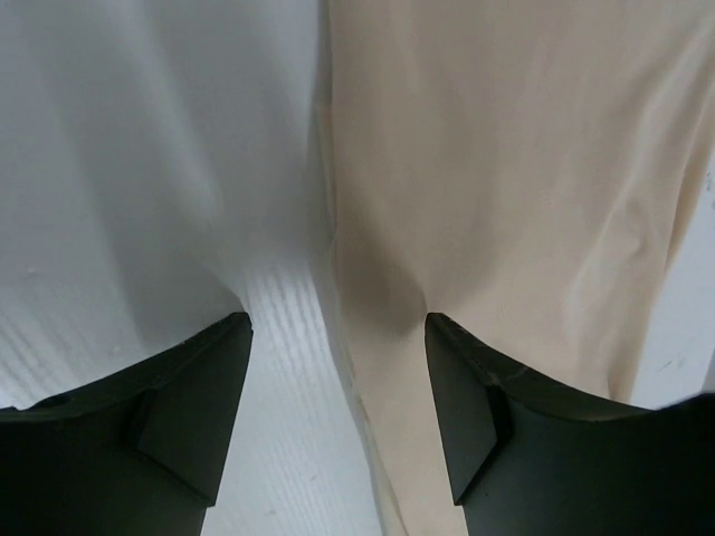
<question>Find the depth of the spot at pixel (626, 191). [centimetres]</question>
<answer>22 cm</answer>
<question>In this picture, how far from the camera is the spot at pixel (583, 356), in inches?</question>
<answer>10 in</answer>
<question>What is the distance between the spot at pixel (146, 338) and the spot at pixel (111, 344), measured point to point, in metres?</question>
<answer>0.01 m</answer>
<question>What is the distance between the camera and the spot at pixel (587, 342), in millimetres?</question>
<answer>256 mm</answer>
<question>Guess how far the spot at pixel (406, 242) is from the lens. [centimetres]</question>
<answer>17 cm</answer>
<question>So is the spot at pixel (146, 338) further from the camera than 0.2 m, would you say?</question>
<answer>no</answer>
